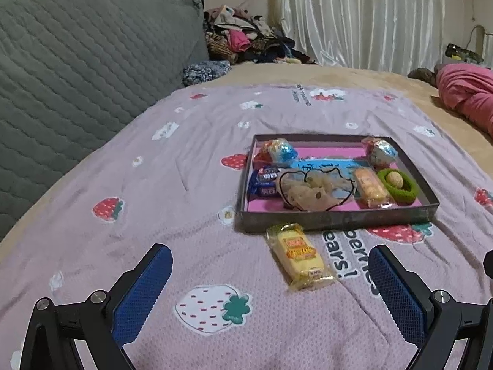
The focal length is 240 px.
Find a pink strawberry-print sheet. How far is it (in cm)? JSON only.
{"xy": [325, 349], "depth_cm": 17.2}
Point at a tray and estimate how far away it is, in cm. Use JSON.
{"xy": [253, 218], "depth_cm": 30.5}
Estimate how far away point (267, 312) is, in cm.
21.0
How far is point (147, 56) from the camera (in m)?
0.81
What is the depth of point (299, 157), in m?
0.46
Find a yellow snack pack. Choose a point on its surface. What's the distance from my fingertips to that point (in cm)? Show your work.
Where the fingertips would meet: at (271, 239), depth: about 13.1 cm
Yellow snack pack: at (306, 270), depth: about 23.1 cm
Ahead = object depth - fingertip depth = 23.1 - 13.1 = 10.0 cm
Right of the fingertips: about 3.6 cm
Down from the fingertips: about 6.2 cm
Total distance = sqrt(ahead^2 + right^2 + down^2) = sqrt(10.0^2 + 3.6^2 + 6.2^2) = 12.3 cm
